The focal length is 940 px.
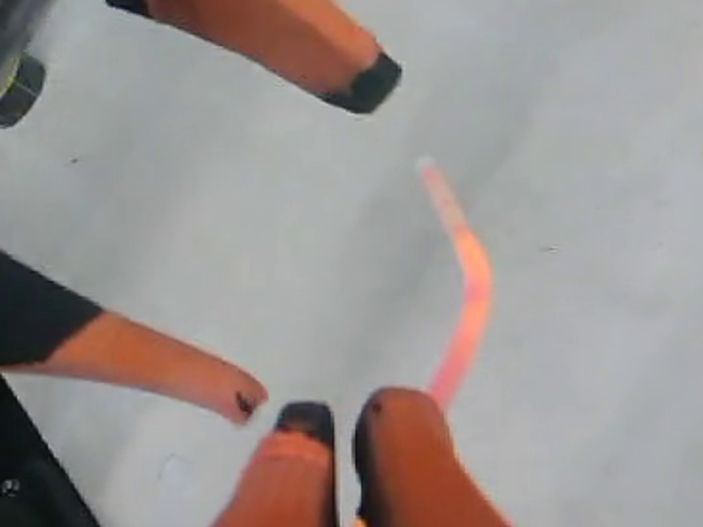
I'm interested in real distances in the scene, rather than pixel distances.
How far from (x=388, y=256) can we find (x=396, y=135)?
71 millimetres

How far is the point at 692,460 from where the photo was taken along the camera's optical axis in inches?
12.96

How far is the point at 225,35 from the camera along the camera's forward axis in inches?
8.32

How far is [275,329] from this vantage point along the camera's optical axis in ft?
1.576

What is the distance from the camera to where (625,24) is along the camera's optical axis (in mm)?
424

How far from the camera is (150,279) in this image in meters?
0.564

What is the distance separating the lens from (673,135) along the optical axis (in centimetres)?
38.5

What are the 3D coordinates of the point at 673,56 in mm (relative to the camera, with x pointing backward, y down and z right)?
(-401, -88, 136)

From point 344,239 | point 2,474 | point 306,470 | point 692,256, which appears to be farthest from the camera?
point 2,474

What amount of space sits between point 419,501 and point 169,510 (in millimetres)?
408

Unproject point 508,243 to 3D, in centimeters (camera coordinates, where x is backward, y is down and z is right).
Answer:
(-41.3, -0.9, 6.8)

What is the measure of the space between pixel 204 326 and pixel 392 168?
13.6 centimetres

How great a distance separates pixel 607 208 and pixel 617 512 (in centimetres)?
12.2

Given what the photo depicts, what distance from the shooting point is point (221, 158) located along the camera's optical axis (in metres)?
0.571

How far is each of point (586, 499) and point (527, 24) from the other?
9.13 inches

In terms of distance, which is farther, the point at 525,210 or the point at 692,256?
the point at 525,210

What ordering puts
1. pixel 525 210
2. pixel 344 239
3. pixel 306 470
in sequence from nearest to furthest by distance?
pixel 306 470 → pixel 525 210 → pixel 344 239

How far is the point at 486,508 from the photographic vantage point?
90 mm

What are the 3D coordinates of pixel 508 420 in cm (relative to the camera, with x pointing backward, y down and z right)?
(-37.9, 6.2, 6.2)

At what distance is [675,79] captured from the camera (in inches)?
15.58

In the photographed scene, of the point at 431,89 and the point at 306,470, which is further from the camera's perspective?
the point at 431,89

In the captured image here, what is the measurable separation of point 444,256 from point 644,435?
126mm

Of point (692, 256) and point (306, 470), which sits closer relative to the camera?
point (306, 470)
